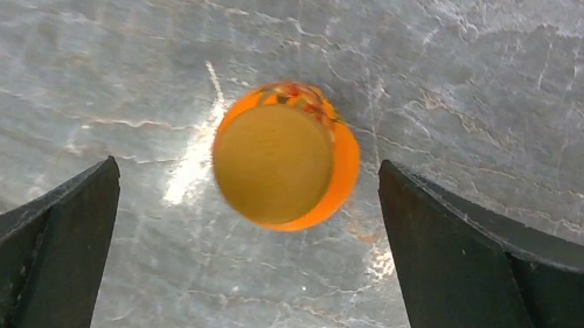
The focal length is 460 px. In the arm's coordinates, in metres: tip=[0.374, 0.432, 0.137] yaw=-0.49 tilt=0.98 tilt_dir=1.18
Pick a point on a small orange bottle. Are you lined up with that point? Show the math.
Small orange bottle: pixel (286, 154)
Where the gripper would land if lowered vertically: (248, 172)
Gap right in the image ~ 0.012 m
Gap up in the image ~ 0.005 m
Image right, in the arm's axes = (cos(yaw), sin(yaw)) = (cos(-0.49), sin(-0.49)) = (0.882, -0.471)
Image up, in the arm's axes = (-sin(yaw), cos(yaw)) = (0.471, 0.882)
Move = gap right * image right + gap up * image up = 0.012 * (0.882, -0.471) + 0.005 * (0.471, 0.882) = (0.013, -0.001) m
New position = tip + move = (0.374, 0.432) + (0.013, -0.001) = (0.387, 0.431) m
Length of the move = sqrt(0.013**2 + (-0.001)**2) = 0.013 m
Lined up (within 0.02 m)? 0.013 < 0.02, so yes
